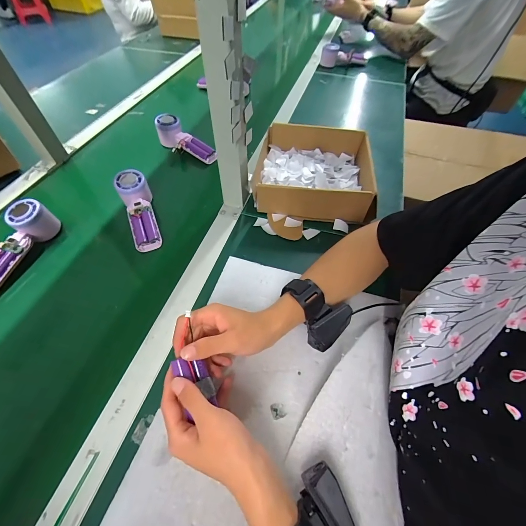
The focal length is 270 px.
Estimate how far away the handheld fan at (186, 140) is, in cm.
62.8
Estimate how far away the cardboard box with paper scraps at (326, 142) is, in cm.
54.0
